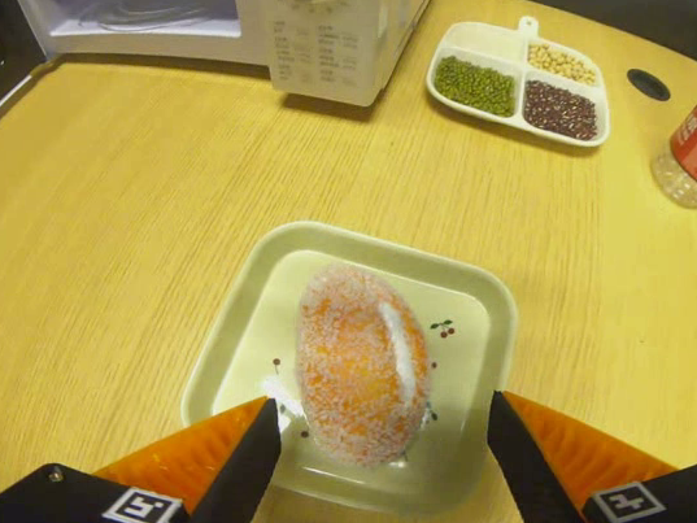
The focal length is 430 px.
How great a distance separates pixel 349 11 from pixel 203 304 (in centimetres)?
21.2

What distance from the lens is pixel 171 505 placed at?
0.248 ft

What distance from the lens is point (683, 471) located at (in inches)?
2.59

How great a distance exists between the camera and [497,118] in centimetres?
27.9

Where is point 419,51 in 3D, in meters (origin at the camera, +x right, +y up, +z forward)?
(0.064, 0.221, 0.335)

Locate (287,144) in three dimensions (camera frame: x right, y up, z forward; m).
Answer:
(-0.044, 0.093, 0.281)

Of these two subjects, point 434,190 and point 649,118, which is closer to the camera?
point 434,190

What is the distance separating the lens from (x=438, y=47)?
319 mm

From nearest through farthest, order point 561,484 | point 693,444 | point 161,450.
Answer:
point 561,484 → point 161,450 → point 693,444

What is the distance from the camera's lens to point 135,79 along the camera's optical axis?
1.049ft

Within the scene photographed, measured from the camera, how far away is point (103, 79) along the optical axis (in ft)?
1.058

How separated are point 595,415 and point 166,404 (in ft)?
0.789

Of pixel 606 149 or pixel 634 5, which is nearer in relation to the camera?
pixel 606 149

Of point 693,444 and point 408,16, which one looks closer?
point 693,444

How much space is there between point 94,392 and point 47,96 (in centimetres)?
34.4

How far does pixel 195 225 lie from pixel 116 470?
0.187 meters

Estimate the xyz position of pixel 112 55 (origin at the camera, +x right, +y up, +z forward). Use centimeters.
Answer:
(-26.3, 24.4, 34.2)

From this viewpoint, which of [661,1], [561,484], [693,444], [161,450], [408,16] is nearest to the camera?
[561,484]

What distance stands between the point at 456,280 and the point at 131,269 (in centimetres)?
19.8

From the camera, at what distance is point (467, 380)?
210 millimetres

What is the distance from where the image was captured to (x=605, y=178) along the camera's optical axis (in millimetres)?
269

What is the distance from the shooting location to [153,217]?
0.830 feet

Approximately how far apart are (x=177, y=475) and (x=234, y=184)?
0.213 m
